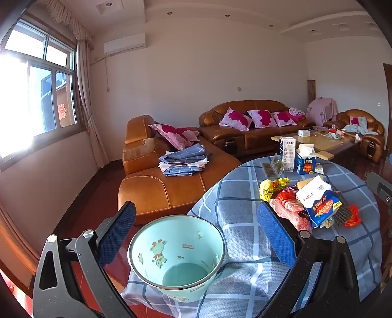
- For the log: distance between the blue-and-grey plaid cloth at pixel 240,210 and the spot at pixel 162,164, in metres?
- approx. 0.849 metres
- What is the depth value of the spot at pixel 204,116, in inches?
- approx. 100.6 inches
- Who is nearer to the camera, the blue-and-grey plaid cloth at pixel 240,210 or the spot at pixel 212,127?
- the blue-and-grey plaid cloth at pixel 240,210
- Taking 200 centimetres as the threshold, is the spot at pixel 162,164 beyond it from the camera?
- no
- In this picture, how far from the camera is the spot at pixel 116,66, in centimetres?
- approx. 206.1 centimetres
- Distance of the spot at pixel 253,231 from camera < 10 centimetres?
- no
